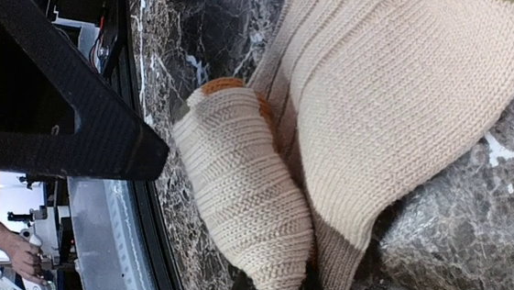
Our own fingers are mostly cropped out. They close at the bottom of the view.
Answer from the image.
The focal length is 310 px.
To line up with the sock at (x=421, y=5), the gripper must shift right.
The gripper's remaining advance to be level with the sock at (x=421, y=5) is 1.2cm.
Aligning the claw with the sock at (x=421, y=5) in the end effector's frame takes 3.5cm right and 8.3cm up.
